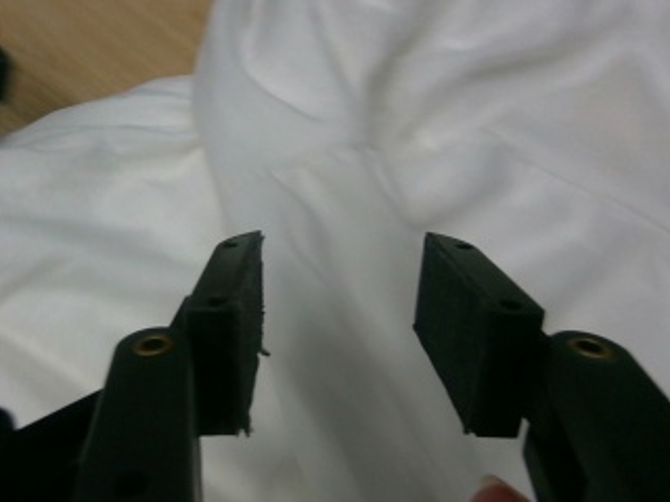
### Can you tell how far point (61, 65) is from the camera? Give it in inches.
10.1

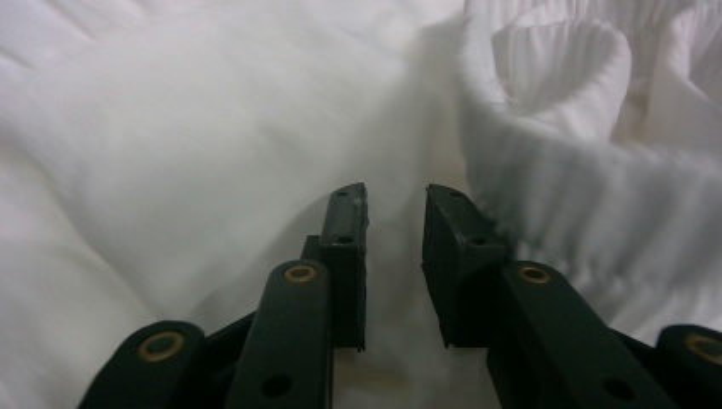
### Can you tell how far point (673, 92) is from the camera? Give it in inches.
6.3

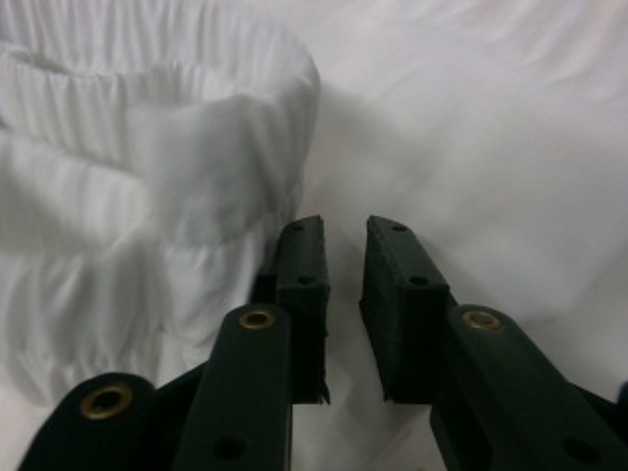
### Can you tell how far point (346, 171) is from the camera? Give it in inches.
6.5

